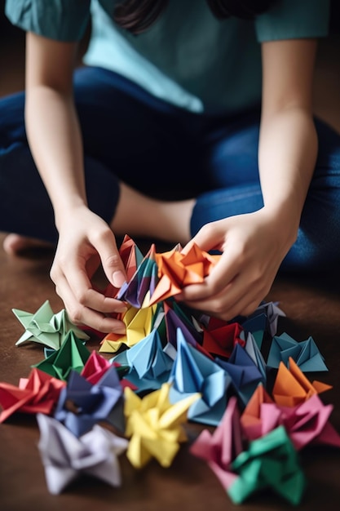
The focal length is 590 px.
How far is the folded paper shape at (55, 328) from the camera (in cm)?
86.4
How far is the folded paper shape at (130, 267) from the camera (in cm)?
80.6
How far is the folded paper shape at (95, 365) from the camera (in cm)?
73.4
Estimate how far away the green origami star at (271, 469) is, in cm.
58.9
